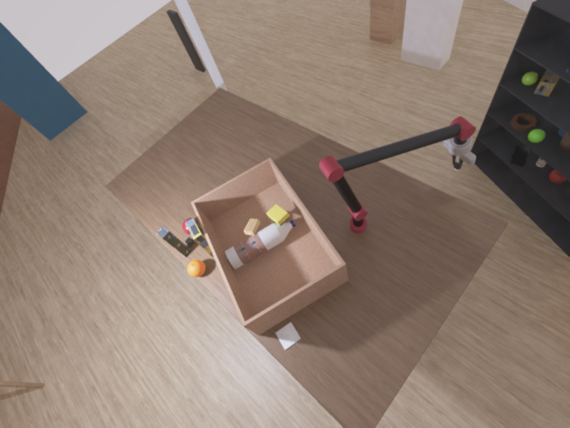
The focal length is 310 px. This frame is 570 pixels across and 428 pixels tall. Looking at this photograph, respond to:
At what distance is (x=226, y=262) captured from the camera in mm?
1313

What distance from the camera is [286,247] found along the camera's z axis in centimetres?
132.0

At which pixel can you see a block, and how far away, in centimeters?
(251, 227), 129.6 centimeters

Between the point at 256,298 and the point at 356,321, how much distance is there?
39.3cm

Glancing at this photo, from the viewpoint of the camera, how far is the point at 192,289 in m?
2.14

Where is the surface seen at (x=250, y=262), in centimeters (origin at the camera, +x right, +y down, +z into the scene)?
(-14.8, 20.6, 132.3)

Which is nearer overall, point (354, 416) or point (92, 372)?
point (354, 416)

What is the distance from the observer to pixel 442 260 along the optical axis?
3.773 ft

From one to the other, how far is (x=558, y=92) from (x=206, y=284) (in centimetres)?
195.6

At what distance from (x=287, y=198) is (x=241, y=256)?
1.191ft

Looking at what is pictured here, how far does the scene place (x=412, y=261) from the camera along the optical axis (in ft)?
3.85

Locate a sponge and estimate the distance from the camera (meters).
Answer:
(278,215), 1.290 meters

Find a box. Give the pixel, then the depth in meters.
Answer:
[198, 235], 1.231 meters

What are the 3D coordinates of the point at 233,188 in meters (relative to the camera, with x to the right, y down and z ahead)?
(-0.233, -0.114, 1.395)

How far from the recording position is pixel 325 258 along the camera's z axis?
4.114 ft

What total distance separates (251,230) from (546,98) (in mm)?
1613

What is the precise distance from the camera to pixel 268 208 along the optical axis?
1.44m

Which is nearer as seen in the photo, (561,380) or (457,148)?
(457,148)

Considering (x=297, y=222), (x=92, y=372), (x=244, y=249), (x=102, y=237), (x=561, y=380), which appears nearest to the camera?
(x=244, y=249)

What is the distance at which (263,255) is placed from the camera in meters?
1.32
